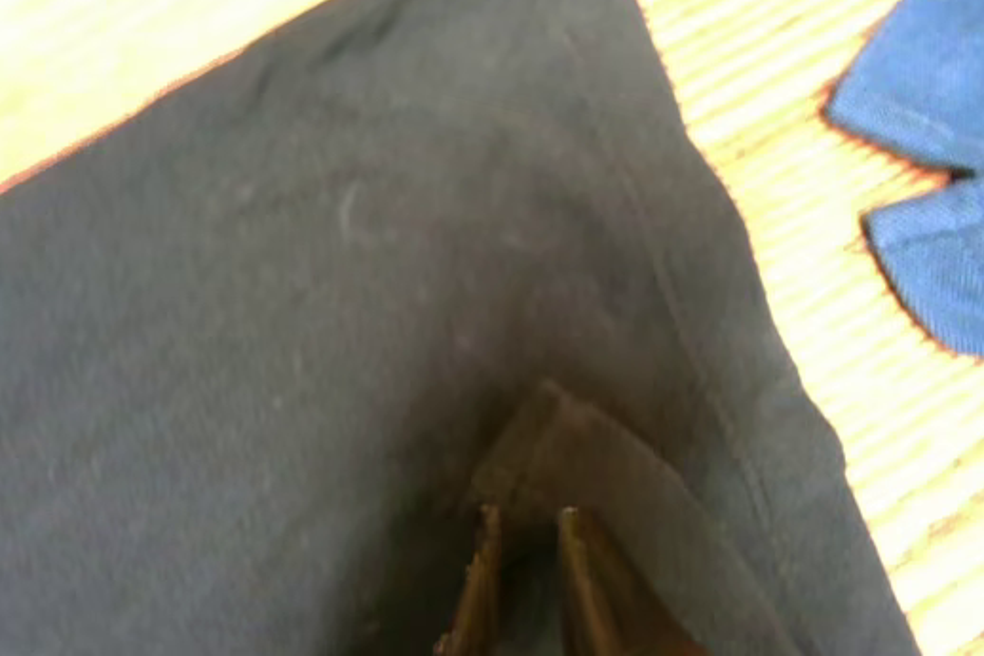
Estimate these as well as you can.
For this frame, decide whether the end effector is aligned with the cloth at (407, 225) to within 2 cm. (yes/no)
No.
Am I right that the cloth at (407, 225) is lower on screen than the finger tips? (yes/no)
No.
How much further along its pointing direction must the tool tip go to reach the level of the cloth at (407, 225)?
Approximately 6.2 cm.
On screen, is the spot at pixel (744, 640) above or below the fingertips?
Below.
